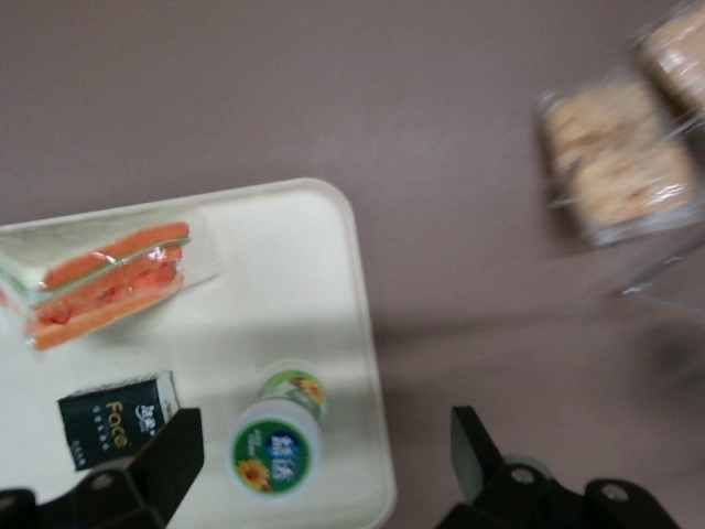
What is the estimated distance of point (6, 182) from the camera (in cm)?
31.8

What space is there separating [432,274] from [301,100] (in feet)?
0.530

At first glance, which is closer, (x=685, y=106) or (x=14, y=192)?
(x=685, y=106)

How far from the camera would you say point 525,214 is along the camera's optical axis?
315 mm

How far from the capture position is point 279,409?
246 mm

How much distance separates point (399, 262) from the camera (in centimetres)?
31.9

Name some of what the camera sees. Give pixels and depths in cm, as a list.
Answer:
- green gum [277,446]: 24.0 cm
- small black box [116,417]: 29.7 cm
- wrapped sandwich [105,277]: 25.1 cm
- cream tray [288,254]: 31.7 cm

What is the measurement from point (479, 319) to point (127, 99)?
1.020 feet

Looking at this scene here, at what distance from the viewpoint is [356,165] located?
0.315 meters

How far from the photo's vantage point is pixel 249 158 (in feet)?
1.034

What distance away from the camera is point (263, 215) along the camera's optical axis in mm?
316

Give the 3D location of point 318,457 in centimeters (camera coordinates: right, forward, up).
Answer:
(-2.2, 24.1, -11.0)

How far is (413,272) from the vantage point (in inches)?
12.55

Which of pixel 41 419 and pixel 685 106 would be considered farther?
pixel 41 419

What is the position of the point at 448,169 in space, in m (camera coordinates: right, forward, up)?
(0.068, 0.314, 0.071)

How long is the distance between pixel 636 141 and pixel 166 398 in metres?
0.365

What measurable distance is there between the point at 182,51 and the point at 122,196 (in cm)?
11.7
